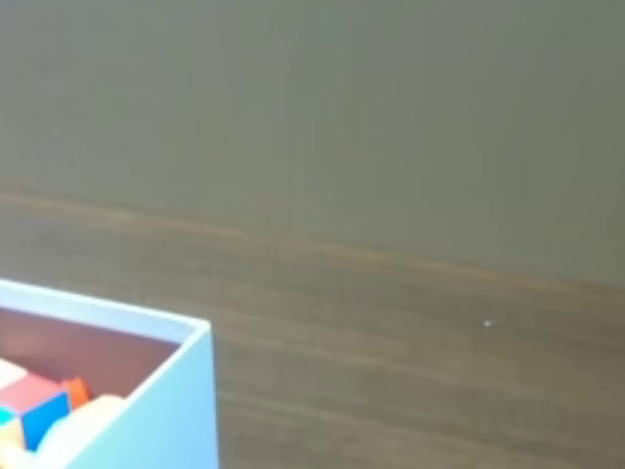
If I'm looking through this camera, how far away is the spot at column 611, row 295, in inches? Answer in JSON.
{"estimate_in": 23.1}
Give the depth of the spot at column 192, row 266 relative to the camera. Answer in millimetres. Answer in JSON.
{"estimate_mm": 615}
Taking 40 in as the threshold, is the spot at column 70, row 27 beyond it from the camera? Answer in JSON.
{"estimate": false}
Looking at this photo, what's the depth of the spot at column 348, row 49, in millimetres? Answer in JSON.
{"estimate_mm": 608}
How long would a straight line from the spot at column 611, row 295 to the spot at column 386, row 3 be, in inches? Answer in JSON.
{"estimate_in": 11.1}
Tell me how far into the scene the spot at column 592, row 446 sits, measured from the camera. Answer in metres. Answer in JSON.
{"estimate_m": 0.409}
